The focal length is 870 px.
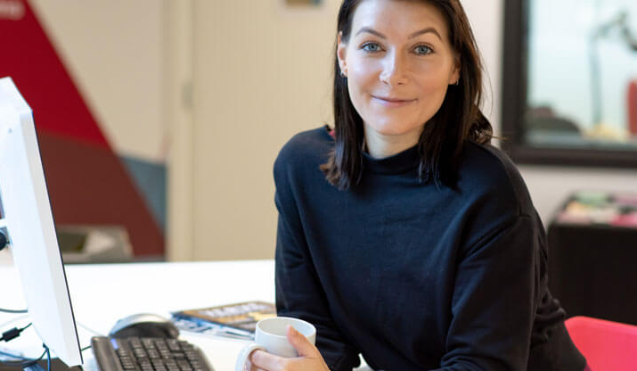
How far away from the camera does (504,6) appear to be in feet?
12.9

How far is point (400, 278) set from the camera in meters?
1.36

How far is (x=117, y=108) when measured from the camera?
4.48 m

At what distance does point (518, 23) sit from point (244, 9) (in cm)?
138

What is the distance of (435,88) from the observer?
1.34m

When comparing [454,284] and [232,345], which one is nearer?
[454,284]

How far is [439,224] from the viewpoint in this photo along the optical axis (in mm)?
1334

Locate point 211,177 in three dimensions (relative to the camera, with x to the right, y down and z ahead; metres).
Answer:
(-0.56, -0.04, 4.55)

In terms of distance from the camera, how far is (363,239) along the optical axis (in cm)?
141

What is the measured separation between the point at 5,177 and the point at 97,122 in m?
3.45

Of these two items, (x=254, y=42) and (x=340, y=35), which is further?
(x=254, y=42)

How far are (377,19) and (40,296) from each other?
2.06 feet

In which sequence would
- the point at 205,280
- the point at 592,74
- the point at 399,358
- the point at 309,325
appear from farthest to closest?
the point at 592,74 > the point at 205,280 > the point at 399,358 > the point at 309,325

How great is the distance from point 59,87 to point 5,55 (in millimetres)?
289

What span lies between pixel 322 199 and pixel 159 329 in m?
0.39

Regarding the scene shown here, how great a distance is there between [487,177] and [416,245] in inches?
6.2

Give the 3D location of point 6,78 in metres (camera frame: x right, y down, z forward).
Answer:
(-0.46, -0.16, 1.29)

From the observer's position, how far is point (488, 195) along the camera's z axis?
50.7 inches

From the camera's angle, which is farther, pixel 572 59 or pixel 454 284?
pixel 572 59

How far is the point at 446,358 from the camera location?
1273 millimetres

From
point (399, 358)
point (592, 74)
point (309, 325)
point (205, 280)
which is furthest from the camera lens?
point (592, 74)

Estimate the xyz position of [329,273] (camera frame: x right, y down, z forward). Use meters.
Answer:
(0.02, 0.15, 1.45)

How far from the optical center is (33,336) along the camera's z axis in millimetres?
1589
